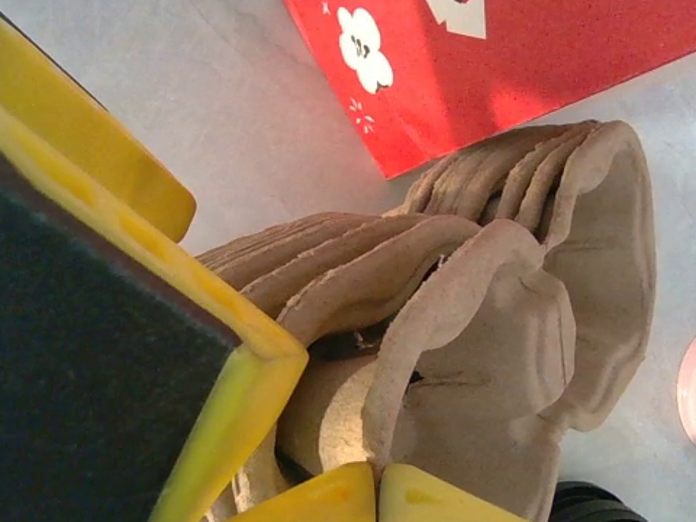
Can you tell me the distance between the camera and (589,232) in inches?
7.63

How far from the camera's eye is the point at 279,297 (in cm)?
12.0

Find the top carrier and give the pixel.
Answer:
(490, 325)

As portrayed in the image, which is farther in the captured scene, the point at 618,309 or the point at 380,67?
the point at 380,67

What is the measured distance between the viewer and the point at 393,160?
0.897 feet

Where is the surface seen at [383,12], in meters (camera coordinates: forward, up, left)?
(0.213, 0.092, -0.013)

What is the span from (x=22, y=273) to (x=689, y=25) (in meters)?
0.140

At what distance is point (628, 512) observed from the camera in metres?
0.267

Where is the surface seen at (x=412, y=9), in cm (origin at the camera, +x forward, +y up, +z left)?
(19.8, 8.7, -2.2)

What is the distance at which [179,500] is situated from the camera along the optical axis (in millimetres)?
64

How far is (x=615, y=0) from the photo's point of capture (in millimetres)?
136

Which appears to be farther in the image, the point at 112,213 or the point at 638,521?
the point at 638,521

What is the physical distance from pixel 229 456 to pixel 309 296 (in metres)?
0.051

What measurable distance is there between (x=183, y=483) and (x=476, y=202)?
13.5cm

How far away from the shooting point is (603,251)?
0.641 ft

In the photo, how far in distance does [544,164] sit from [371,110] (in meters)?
0.114

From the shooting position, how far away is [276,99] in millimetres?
278

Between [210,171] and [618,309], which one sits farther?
[210,171]
